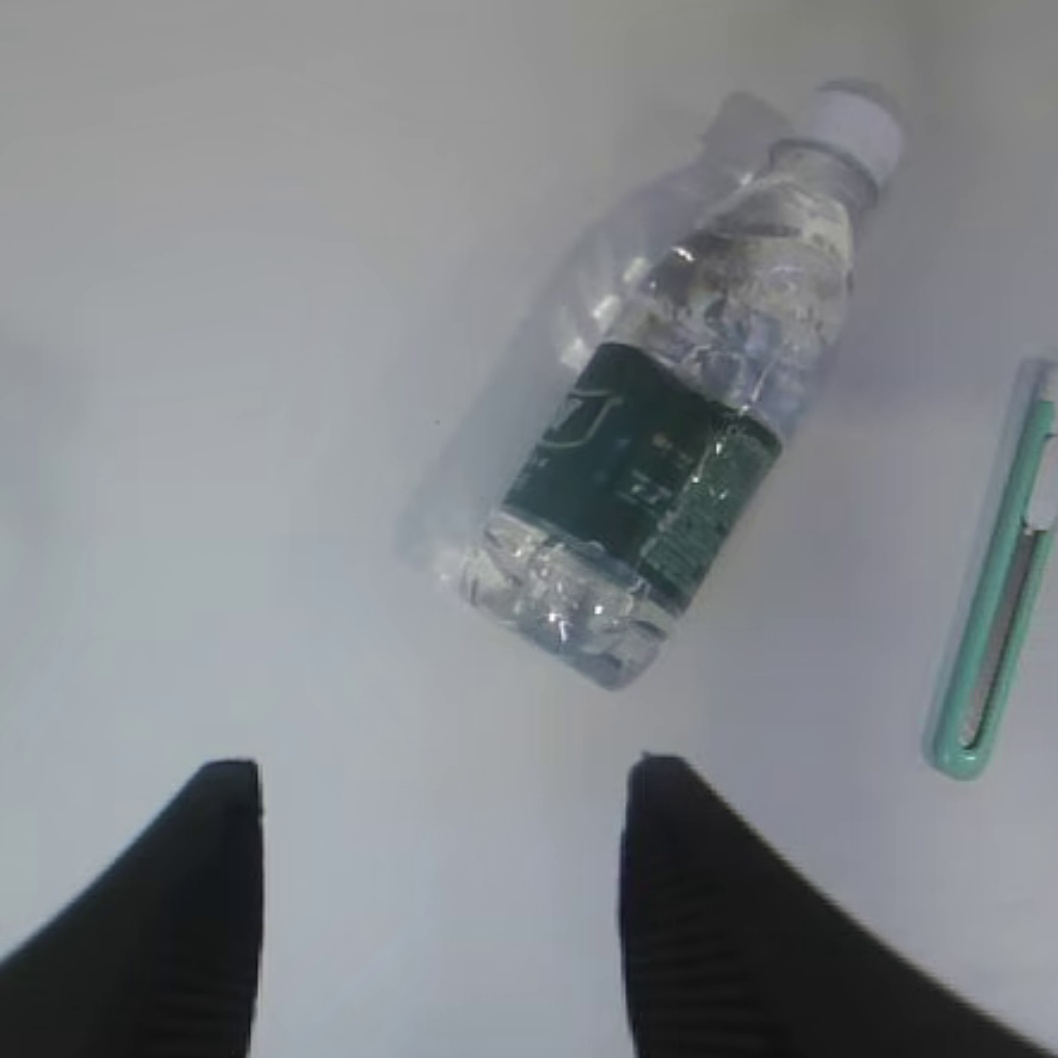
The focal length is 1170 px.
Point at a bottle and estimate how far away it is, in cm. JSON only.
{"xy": [603, 538], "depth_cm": 30.9}
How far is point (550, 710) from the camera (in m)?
0.364
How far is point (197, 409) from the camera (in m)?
0.370
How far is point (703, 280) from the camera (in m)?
0.319
